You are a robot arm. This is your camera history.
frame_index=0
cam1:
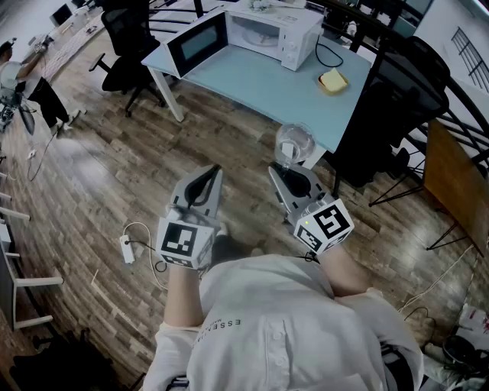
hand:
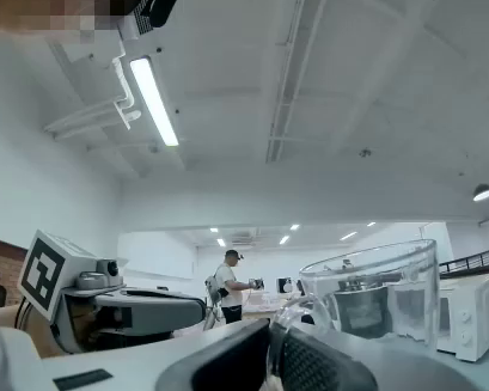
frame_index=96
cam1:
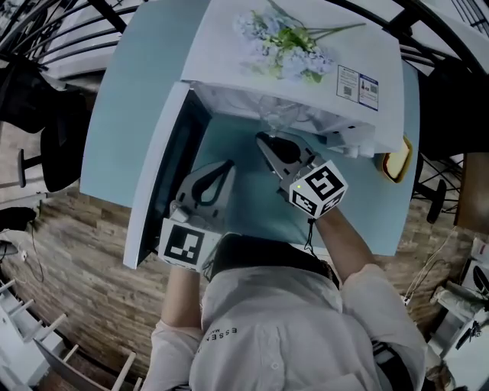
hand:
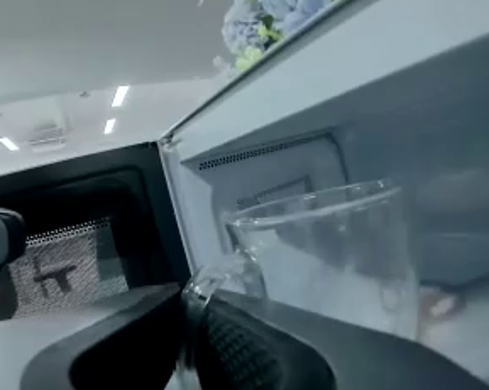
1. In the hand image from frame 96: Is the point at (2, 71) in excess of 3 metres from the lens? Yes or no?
no
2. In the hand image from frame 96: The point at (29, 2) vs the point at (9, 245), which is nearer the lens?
the point at (9, 245)
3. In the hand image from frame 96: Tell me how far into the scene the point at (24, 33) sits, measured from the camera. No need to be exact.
1.6 metres
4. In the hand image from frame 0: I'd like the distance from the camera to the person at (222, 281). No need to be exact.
2.0 metres
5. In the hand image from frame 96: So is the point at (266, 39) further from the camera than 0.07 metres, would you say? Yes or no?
yes
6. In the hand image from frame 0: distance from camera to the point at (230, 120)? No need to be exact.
2.7 metres
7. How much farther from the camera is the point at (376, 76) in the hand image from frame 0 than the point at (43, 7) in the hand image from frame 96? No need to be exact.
0.3 metres
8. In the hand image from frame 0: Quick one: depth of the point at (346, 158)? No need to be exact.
3.4 metres
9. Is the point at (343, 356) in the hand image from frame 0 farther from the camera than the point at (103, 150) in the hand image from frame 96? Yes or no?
no
